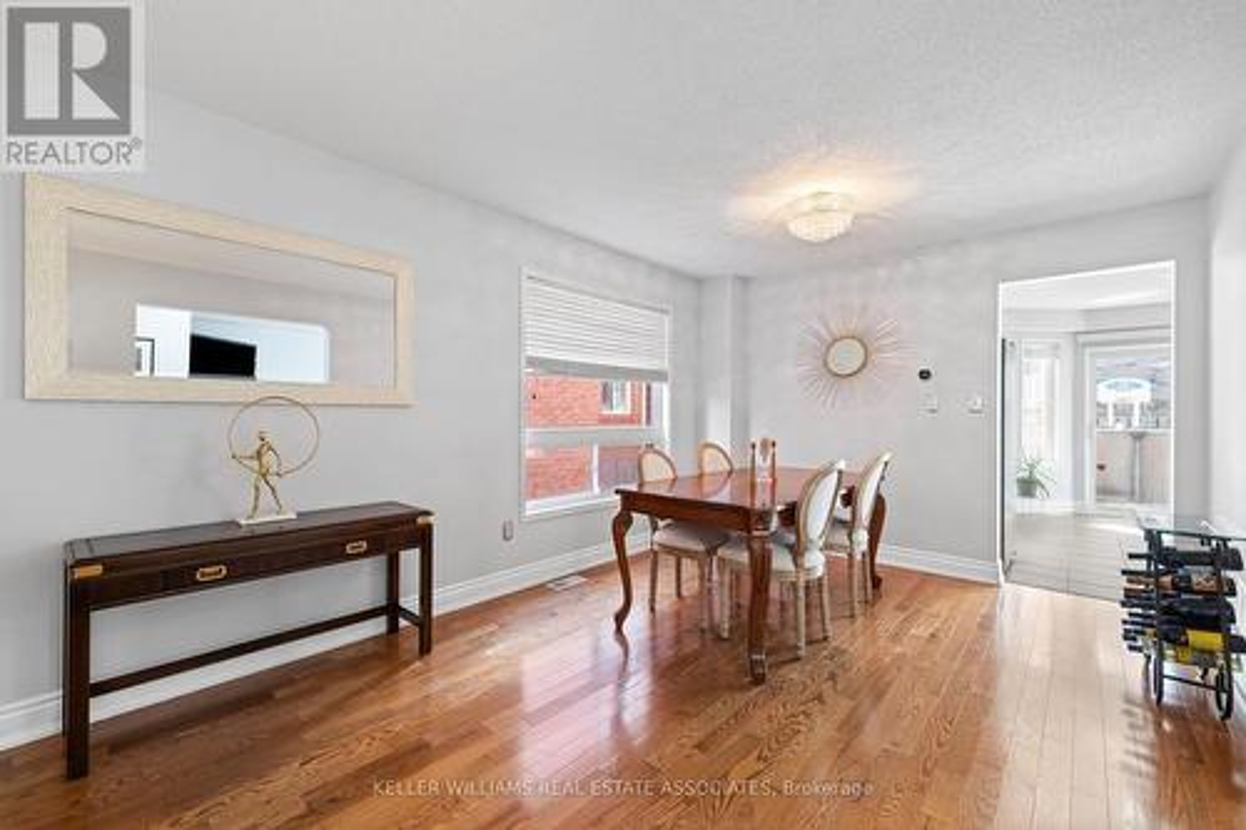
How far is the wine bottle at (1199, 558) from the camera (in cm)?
222.5
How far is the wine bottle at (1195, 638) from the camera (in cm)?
216.8
